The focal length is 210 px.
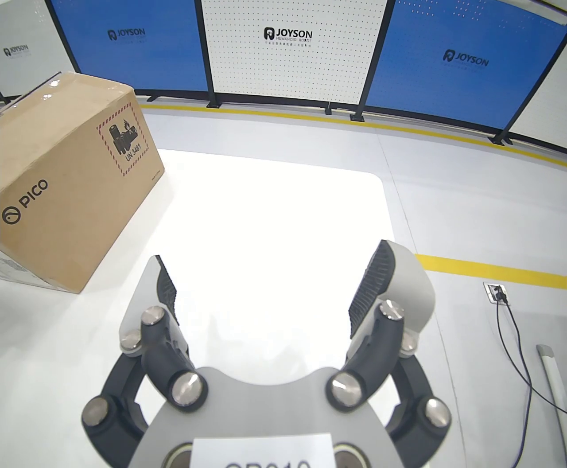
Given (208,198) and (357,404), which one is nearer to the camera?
(357,404)

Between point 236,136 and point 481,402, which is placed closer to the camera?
point 481,402

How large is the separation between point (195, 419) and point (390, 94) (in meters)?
2.605

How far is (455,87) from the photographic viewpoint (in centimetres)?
187.2

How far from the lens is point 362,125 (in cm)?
203.8

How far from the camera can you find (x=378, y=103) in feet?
6.780

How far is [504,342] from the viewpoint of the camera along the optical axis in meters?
0.971

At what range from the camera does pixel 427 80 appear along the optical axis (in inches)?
73.22

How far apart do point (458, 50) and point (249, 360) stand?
8.852 feet

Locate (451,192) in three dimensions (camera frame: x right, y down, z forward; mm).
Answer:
(1283, -293, 1566)

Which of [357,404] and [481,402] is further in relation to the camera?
[481,402]

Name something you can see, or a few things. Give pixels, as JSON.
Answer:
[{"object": "box", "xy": [70, 177]}]

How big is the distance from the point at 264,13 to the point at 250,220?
211.1 cm

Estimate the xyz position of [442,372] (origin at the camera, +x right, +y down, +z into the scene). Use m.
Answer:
(0.694, 0.601, 0.882)

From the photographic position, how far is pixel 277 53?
1.807 metres

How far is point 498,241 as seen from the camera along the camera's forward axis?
1.341 m

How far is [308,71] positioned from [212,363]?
91.39 inches

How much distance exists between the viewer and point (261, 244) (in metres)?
0.355
